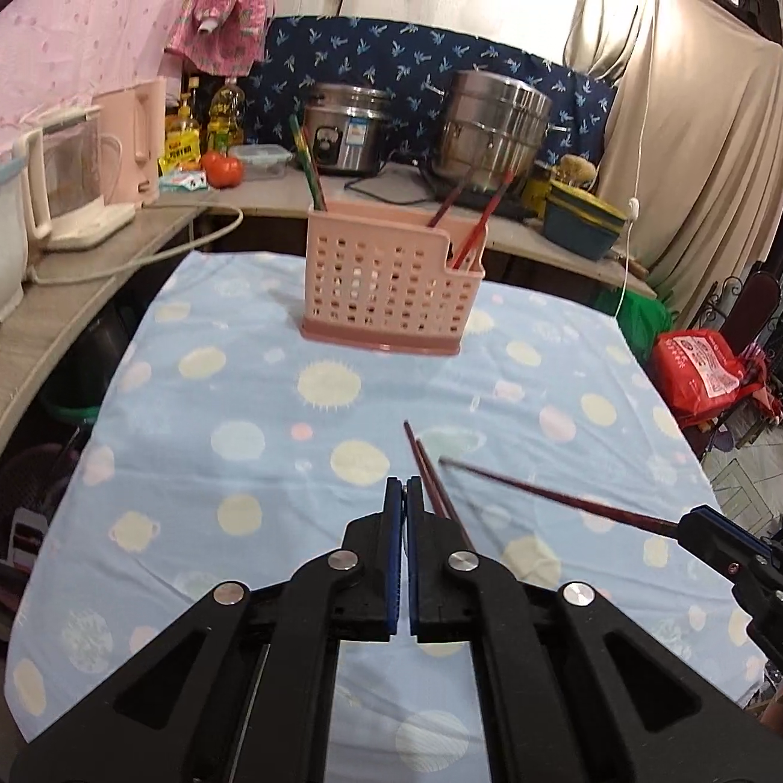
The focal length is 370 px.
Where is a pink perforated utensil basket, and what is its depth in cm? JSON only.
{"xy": [381, 286], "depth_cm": 36.4}
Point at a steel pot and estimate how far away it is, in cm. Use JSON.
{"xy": [495, 126], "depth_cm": 69.4}
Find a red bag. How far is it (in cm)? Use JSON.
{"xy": [696, 371], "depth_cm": 85.5}
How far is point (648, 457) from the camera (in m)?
0.37
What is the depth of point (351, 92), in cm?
69.4
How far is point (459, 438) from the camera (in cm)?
34.0
